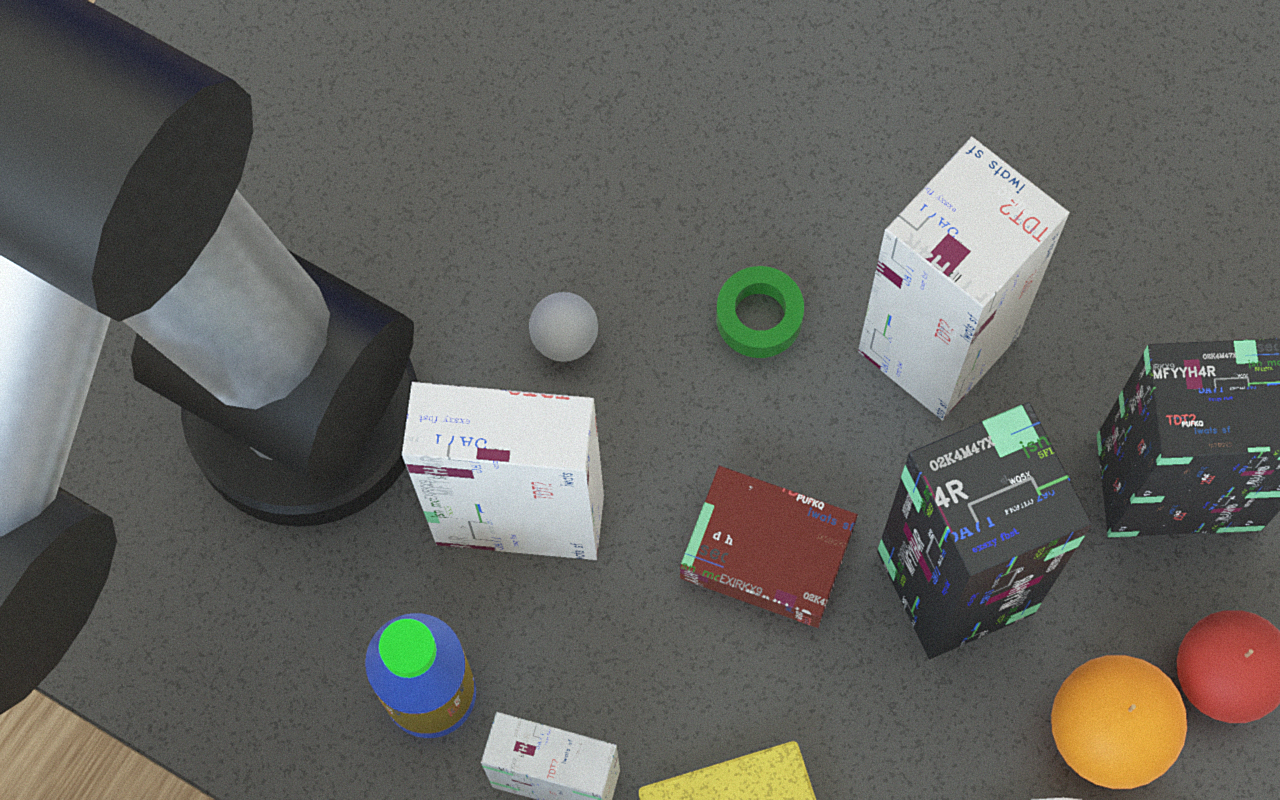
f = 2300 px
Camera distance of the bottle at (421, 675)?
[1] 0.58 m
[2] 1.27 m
[2] 1.27 m
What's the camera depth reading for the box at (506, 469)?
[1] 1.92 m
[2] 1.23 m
[2] 1.23 m
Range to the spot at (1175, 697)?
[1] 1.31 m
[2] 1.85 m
[1] 1.31 m
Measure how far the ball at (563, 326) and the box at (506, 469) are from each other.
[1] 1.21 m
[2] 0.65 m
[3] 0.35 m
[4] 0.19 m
[4] 0.19 m
